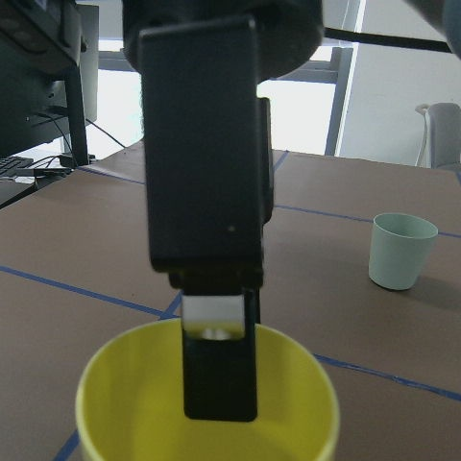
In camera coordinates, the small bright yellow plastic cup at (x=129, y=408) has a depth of 5.8 in.
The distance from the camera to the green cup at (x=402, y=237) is 21.8 in.
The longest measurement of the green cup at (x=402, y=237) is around 4.0 in.
